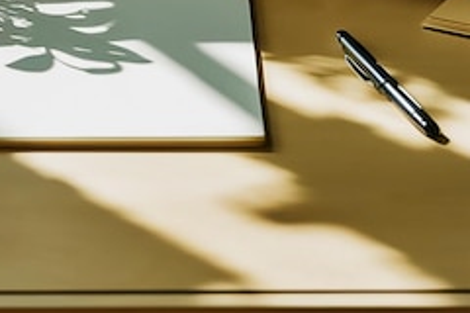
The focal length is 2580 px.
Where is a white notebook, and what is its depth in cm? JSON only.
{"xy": [120, 65], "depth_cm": 153.3}
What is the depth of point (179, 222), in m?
1.39
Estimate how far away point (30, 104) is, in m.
1.49
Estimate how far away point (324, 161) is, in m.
1.45
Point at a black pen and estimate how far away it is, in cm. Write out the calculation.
Position in the image: (388, 87)
Opposite edges: (337, 30), (445, 143)
Size in pixels = sqrt((445 - 337)^2 + (143 - 30)^2) = 156 px
Actual size: about 9.2 cm
Depth = focal length * actual size / size in pixels = 2580 * 9.2 / 156 = 152.2 cm
